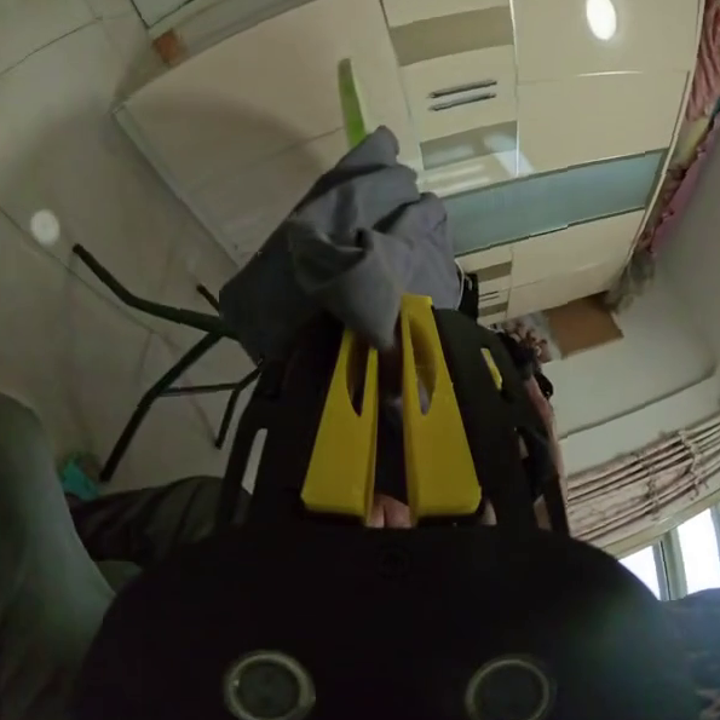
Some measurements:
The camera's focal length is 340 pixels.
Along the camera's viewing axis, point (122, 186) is 0.96 meters out.
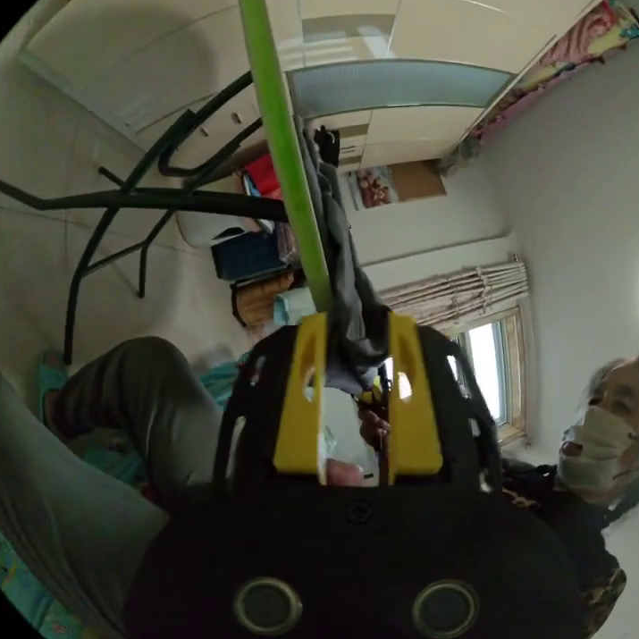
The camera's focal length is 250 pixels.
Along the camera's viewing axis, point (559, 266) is 1.92 meters out.
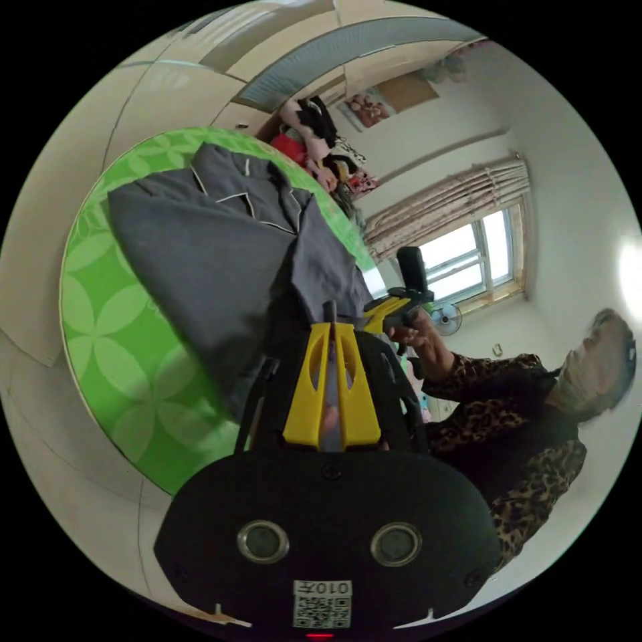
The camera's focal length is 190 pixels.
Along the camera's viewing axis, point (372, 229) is 2.08 meters out.
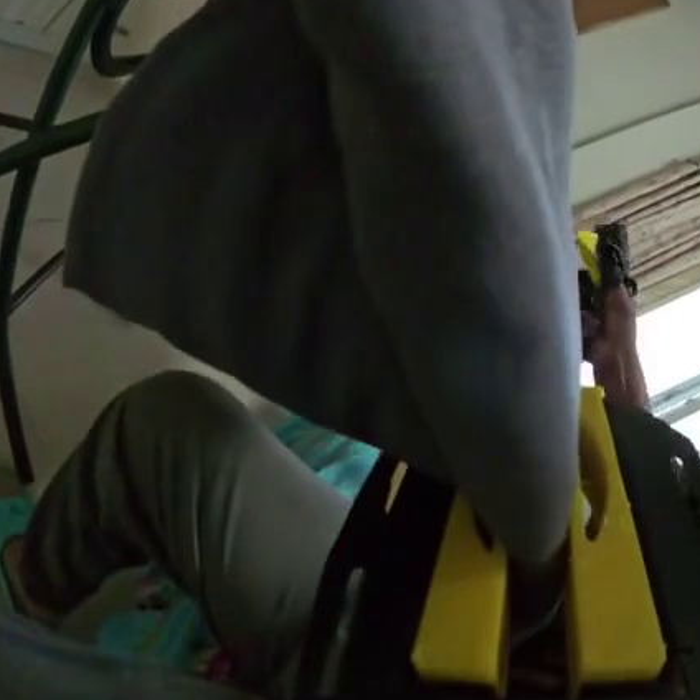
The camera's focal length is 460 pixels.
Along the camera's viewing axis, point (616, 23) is 2.11 meters out.
